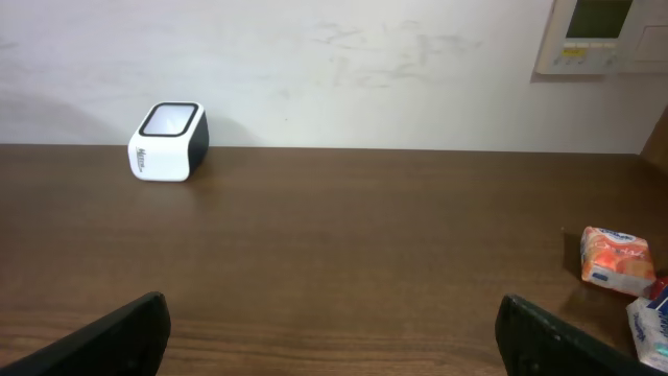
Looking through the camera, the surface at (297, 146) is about 0.63 m away.
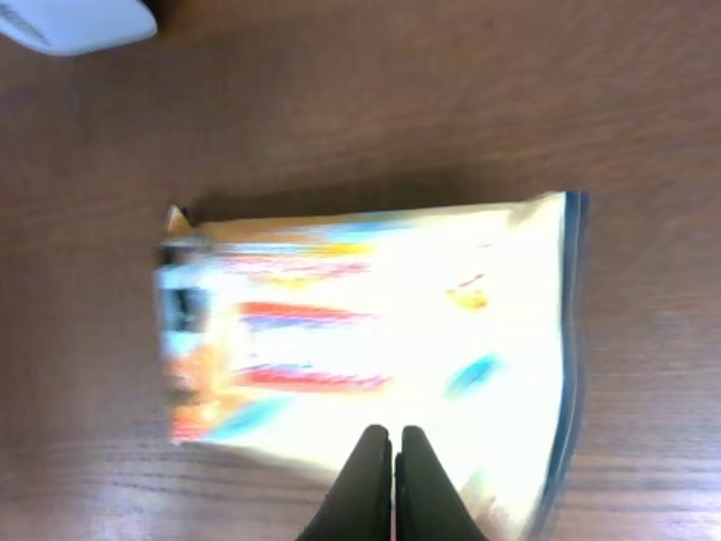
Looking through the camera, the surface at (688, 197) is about 0.22 m away.
